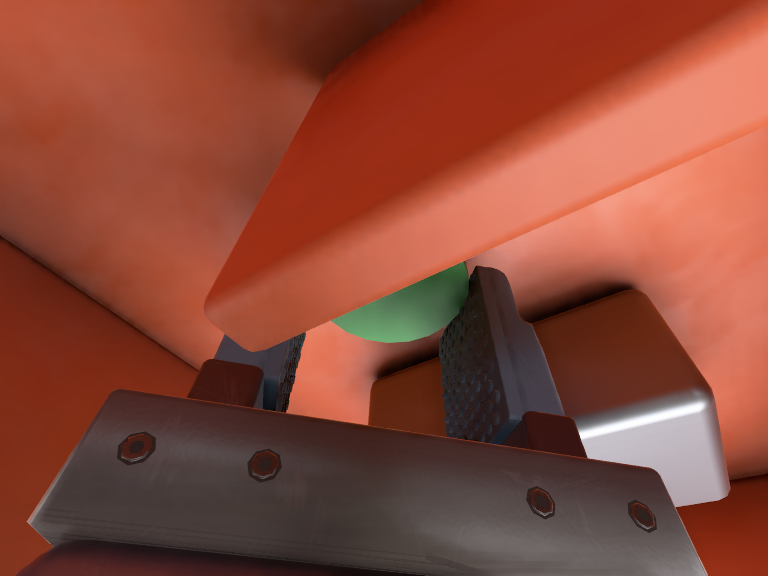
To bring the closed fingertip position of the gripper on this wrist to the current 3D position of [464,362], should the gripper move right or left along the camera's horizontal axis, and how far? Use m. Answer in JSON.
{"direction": "right", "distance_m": 0.022}

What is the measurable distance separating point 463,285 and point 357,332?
0.130 ft

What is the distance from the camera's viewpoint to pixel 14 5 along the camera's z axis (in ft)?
0.32

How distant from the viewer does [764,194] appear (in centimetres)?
12.2

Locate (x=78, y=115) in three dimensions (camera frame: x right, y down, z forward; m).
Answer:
(-0.087, -0.049, 0.114)

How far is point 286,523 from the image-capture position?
0.05 m

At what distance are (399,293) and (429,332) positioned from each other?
20 millimetres

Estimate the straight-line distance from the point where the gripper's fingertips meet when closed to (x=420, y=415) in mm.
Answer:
57

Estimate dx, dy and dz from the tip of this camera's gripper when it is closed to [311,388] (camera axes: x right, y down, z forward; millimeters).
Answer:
(-37, 48, 66)

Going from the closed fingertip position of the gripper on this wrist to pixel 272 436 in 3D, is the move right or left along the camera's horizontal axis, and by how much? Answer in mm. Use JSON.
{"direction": "left", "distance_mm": 18}

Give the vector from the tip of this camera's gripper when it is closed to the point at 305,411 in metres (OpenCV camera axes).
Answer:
(-0.042, 0.064, 0.080)

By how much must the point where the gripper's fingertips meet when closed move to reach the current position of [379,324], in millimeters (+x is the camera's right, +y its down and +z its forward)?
(-2, 10, 1)

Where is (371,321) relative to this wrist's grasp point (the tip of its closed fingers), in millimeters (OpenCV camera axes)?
(-5, 9, 0)

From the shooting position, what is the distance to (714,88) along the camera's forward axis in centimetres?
2.2

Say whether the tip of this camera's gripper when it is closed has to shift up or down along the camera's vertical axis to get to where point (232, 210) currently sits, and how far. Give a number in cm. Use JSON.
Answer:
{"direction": "up", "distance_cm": 2.8}

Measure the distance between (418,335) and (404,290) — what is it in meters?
0.02

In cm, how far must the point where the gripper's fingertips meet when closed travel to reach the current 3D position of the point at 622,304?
8.5

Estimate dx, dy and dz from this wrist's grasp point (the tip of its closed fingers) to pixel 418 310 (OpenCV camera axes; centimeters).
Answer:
(1.0, 0.5, -0.4)

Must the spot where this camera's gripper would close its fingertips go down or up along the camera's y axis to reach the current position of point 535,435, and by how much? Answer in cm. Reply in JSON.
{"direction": "down", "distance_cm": 2.7}

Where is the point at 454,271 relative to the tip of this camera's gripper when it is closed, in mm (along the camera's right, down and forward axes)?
(20, -7, -14)
